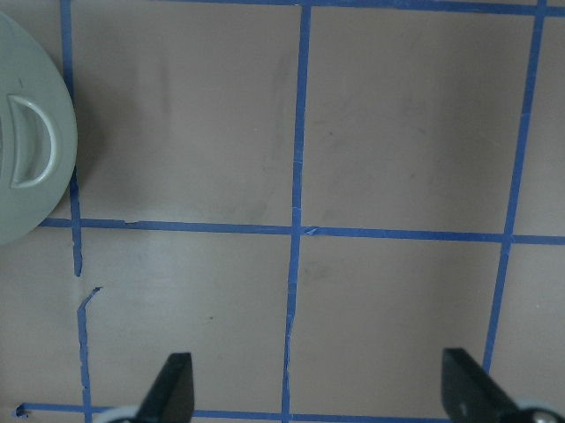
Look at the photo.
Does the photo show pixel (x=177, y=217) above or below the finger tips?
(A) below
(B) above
B
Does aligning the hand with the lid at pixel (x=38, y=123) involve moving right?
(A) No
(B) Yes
A
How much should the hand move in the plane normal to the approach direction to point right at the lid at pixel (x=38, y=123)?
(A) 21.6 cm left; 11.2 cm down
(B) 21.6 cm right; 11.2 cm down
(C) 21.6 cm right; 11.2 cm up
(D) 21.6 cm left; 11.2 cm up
D
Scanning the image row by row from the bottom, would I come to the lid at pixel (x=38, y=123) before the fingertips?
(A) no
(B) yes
A
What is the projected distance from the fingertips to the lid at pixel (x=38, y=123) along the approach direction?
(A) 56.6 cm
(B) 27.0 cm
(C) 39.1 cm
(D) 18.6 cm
D
